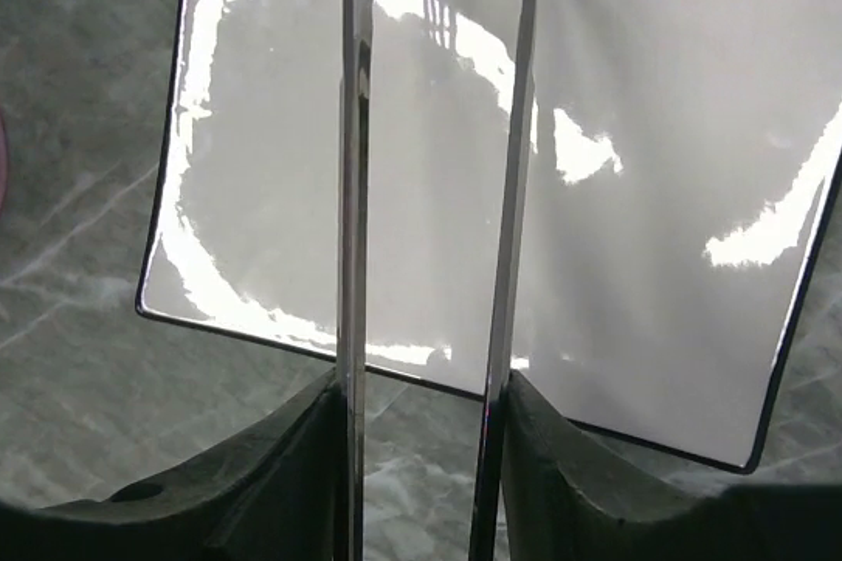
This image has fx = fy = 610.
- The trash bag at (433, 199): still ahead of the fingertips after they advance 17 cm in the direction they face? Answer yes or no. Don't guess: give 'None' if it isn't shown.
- None
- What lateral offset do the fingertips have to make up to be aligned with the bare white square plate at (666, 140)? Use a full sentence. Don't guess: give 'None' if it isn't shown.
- The arm's lateral step to align the jaws with the bare white square plate at (666, 140) is 7.2 cm right.
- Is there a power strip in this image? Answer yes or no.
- No.
